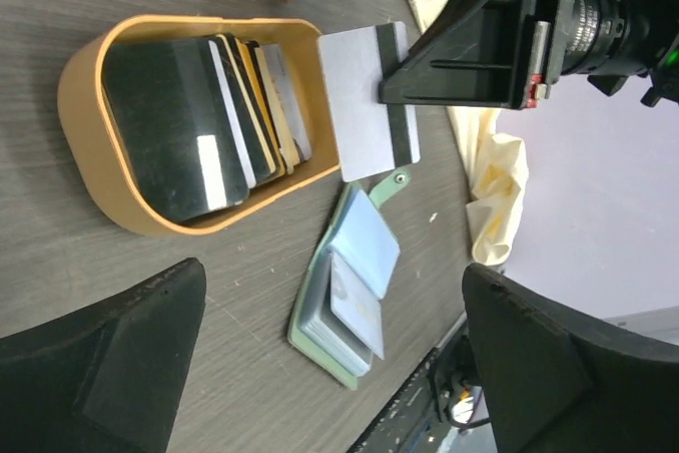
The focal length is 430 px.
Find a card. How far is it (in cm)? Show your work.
Position in the image: (169, 102)
Opposite edges: (153, 42), (199, 214)
Apparent size = √((199 − 153)² + (214 − 42)²) = 178 px
Physical size ≈ 8.2 cm
Distance from the camera = focal length × physical size ÷ apparent size = 430 × 8.2 ÷ 178 = 19.8 cm
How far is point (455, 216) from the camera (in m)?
0.64
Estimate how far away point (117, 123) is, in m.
0.19
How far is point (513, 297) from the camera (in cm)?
10.4
